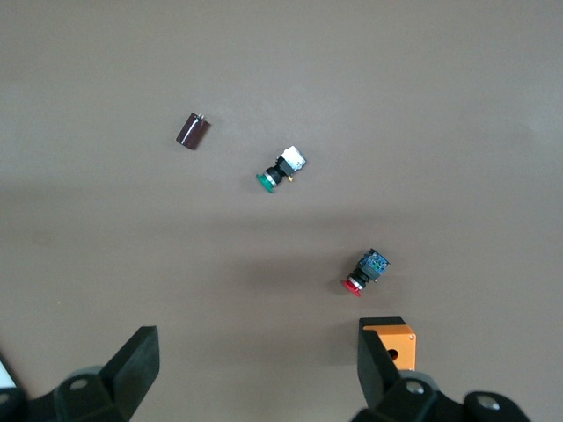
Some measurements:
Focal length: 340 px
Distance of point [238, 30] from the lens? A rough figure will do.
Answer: 21 inches
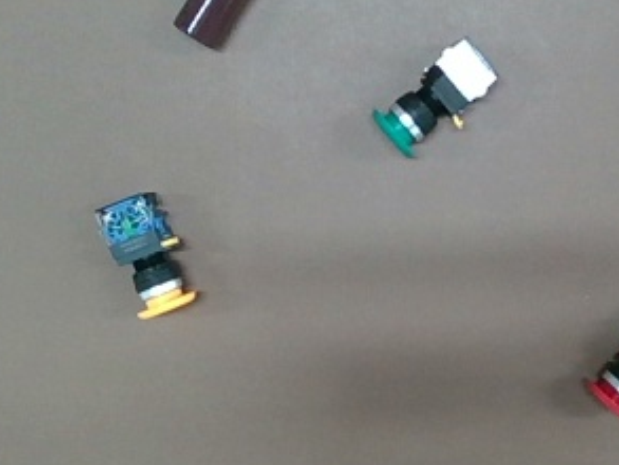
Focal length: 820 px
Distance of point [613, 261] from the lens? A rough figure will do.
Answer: 21 inches
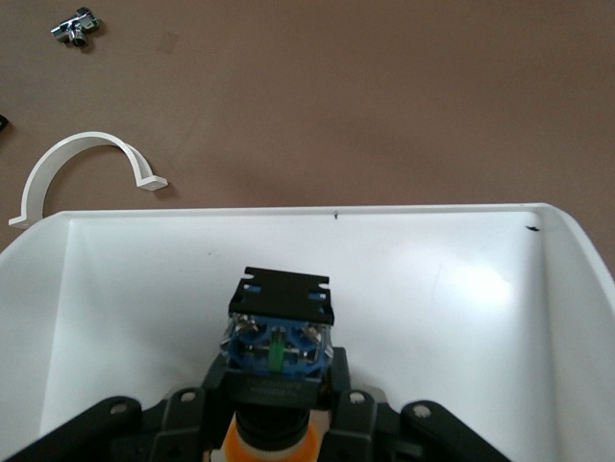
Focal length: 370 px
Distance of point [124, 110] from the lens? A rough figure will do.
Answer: 19 inches
